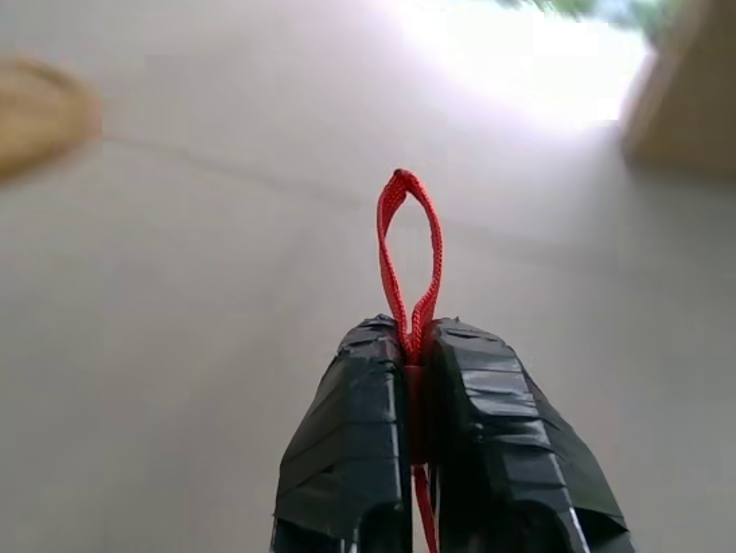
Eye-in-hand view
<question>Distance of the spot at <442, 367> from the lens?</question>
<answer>Approximately 75 mm</answer>
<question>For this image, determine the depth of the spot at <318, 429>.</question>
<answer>Approximately 65 mm</answer>
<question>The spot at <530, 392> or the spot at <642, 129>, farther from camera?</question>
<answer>The spot at <642, 129></answer>
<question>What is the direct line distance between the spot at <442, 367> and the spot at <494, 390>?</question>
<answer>Approximately 10 mm</answer>
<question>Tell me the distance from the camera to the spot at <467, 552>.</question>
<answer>Approximately 64 mm</answer>
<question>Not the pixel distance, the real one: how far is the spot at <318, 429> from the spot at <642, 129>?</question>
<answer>Approximately 324 mm</answer>
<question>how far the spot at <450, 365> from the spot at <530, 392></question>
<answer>Approximately 11 mm</answer>
